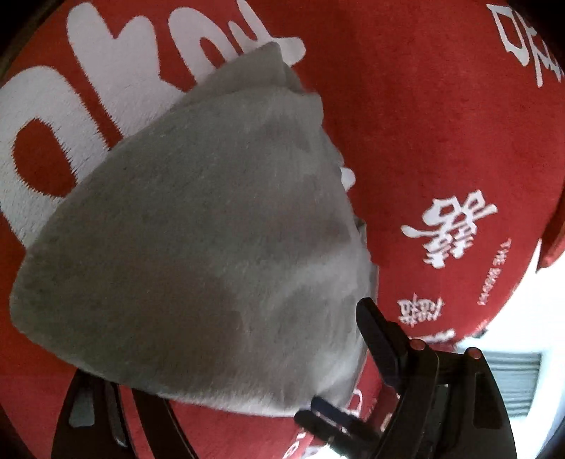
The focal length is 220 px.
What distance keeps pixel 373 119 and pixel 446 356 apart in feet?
0.764

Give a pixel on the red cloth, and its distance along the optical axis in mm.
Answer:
(441, 124), 174 mm

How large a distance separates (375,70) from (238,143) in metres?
0.175

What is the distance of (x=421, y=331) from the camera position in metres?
0.620

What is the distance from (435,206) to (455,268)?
196 millimetres

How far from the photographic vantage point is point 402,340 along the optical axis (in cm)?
7.4

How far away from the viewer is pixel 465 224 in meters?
0.263

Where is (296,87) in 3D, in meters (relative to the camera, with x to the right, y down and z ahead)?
(0.011, -0.141, 0.165)

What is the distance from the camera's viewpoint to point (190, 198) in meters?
0.096

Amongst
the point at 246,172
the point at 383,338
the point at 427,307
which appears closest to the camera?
the point at 383,338

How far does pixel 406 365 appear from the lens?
0.209 feet

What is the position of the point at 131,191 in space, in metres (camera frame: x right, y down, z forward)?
(-0.064, -0.020, 0.073)

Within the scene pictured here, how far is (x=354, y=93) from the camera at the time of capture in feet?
0.610

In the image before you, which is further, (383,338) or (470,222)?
(470,222)

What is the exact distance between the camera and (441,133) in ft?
0.600

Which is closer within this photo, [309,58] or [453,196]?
[309,58]

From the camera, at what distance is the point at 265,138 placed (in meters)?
0.131

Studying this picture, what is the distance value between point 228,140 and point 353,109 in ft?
0.544
